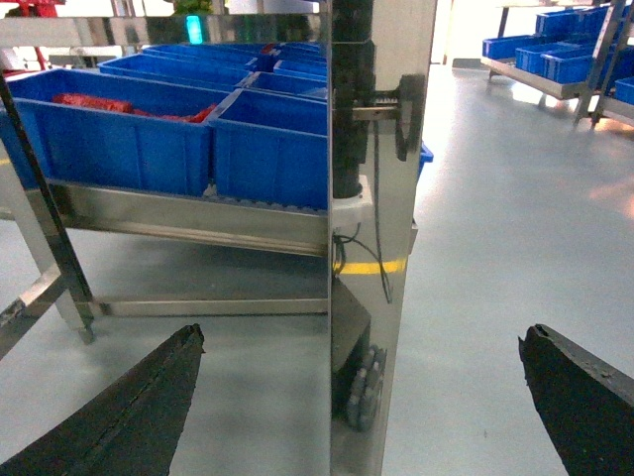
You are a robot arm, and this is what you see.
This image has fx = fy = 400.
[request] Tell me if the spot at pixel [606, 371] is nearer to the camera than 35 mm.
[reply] No.
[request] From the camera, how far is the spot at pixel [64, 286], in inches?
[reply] 31.7 in.
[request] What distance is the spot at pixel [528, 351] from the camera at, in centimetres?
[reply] 9.8 cm.
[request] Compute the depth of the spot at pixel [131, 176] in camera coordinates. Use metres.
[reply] 0.858 m.
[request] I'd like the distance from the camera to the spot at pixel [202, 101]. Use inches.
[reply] 42.6 in.
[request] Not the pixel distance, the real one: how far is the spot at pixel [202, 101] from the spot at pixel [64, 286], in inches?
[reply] 23.2 in.
